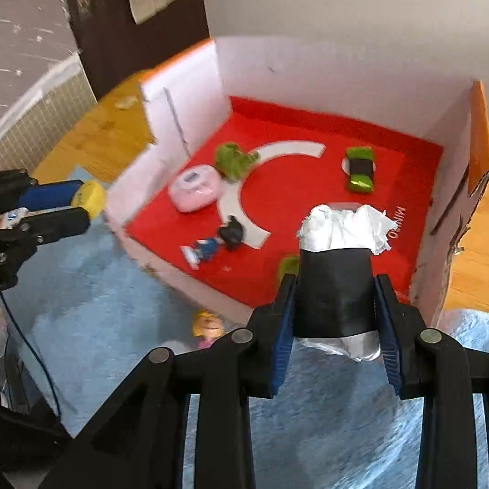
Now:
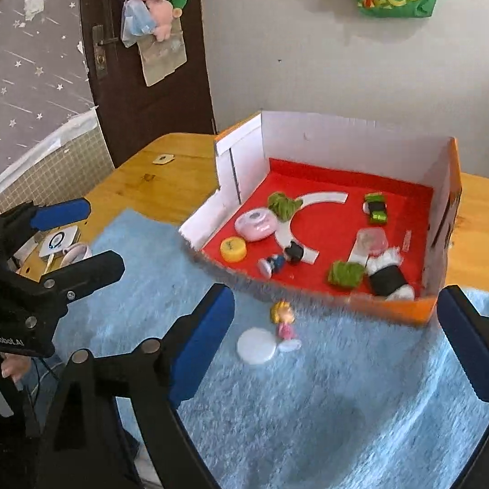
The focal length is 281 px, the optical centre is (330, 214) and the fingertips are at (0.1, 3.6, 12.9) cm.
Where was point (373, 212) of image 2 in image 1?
[354, 176]
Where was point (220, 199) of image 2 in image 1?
[157, 154]
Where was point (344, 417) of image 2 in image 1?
[275, 468]
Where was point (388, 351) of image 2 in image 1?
[341, 393]
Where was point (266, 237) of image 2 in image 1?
[204, 207]
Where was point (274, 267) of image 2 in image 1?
[202, 256]
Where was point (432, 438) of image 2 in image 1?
out of view
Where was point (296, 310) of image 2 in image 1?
[226, 323]
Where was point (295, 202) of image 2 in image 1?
[249, 158]
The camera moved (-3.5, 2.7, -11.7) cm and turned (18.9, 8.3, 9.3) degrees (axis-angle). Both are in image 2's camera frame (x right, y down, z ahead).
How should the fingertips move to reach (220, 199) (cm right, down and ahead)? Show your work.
Match in image 1: (157, 154)
Lens distortion: too large to triangulate
Depth by eye ≈ 33.8 cm
Right of the camera ≈ -14.0 cm
Down from the camera ≈ -1.9 cm
From the fingertips = (right, down, depth) - fingertips = (-14.0, -1.9, 33.8) - (0.1, 3.6, 12.9) = (-14.1, -5.5, 20.9) cm
Between the fingers? no
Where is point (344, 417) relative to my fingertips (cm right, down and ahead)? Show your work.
Match in image 1: (275, 468)
Lens distortion: too large to triangulate
Depth by eye ≈ 17.8 cm
Right of the camera ≈ 1.1 cm
Down from the camera ≈ 15.9 cm
From the fingertips = (right, down, depth) - fingertips = (1.1, 15.9, 17.8) - (0.1, 3.6, 12.9) = (1.0, 12.3, 4.9) cm
Between the fingers? no
